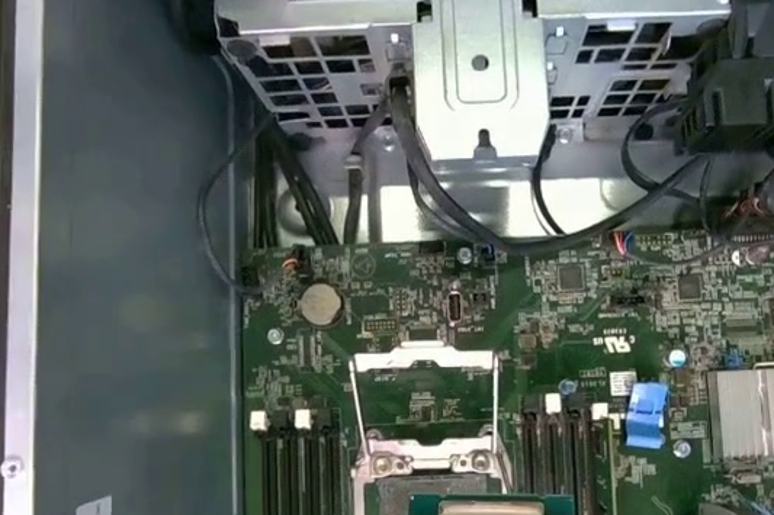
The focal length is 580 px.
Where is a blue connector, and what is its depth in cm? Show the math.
Pixel: (649, 395)
Edges: (643, 447), (649, 383)
Size in the image = √((649 − 643)² + (447 − 383)²) = 64 px
Physical size ≈ 3.0 cm
Depth = focal length × physical size ÷ size in the image = 580 × 3.0 ÷ 64 = 27.2 cm
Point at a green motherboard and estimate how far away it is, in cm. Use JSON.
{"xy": [536, 347], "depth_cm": 28.1}
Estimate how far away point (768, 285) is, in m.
0.283
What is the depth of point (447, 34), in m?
0.209
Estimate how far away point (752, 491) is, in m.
0.274
